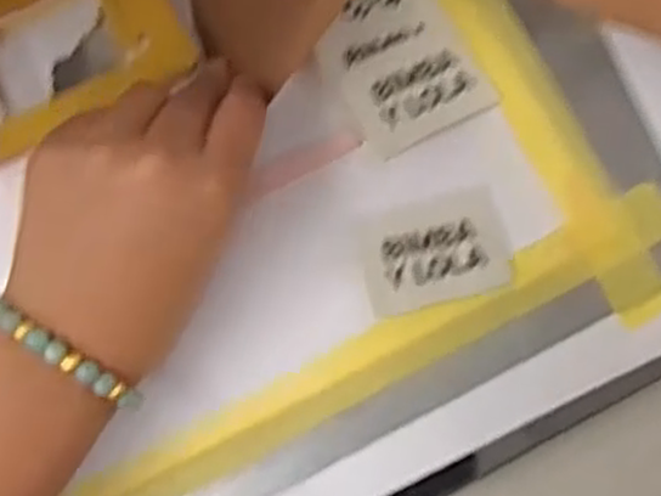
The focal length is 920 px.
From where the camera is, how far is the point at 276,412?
0.361 m

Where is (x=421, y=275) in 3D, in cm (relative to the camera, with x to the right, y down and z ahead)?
(3.6, 1.1, 37.1)

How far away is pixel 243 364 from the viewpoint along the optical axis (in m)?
0.359

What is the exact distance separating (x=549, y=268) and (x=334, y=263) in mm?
87

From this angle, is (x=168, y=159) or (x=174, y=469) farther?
(x=174, y=469)

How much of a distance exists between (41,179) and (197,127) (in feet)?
0.183

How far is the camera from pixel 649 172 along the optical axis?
1.254ft

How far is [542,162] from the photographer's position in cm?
37.9

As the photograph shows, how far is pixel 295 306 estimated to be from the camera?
364 mm

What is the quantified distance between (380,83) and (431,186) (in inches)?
1.91

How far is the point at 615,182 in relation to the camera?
0.378 metres

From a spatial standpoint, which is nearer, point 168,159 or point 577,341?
point 168,159

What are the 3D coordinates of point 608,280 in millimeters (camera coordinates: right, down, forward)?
(112, 13, 369)

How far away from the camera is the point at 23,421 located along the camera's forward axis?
0.313 meters

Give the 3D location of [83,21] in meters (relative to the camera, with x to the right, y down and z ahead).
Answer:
(-0.107, -0.098, 0.401)

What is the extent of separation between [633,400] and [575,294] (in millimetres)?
49

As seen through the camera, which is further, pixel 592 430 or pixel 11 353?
pixel 592 430

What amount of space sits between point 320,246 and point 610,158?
0.128 meters

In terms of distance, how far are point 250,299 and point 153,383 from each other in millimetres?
49

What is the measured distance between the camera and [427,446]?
361 mm

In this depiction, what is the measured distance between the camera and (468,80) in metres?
0.384
